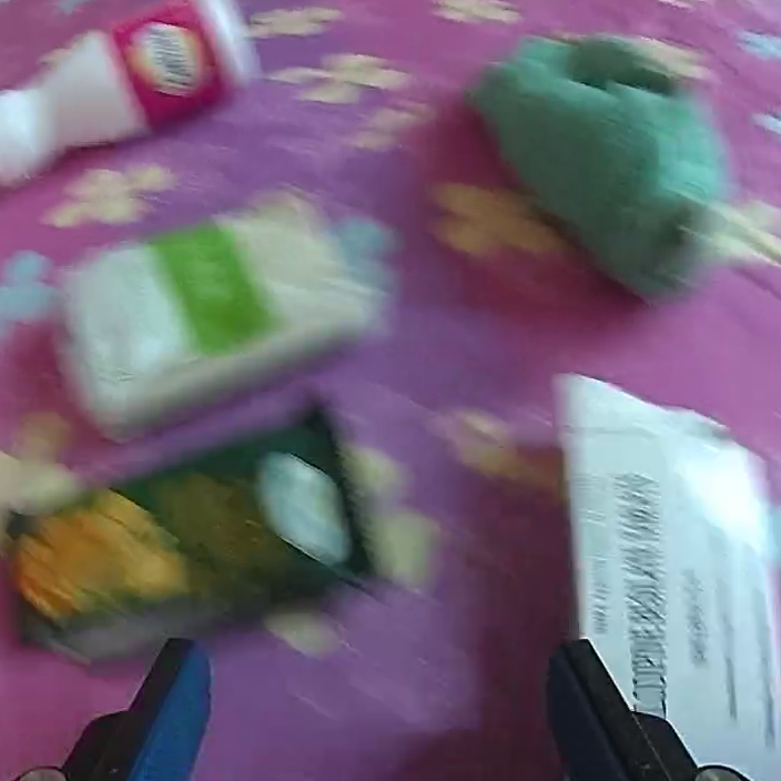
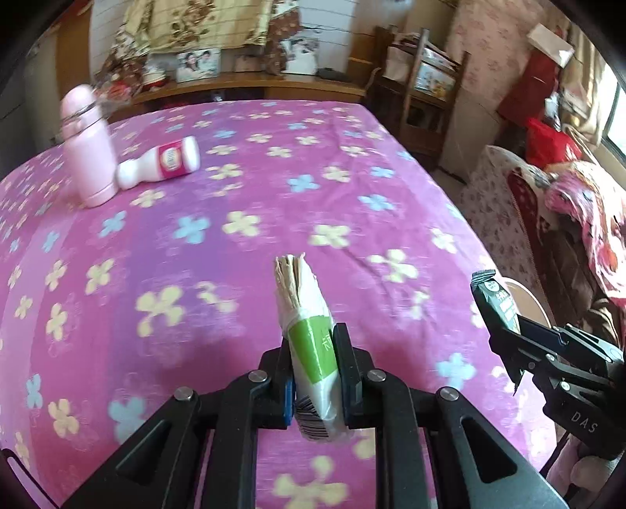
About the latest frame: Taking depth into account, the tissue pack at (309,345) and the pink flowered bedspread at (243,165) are 28.7 centimeters apart.
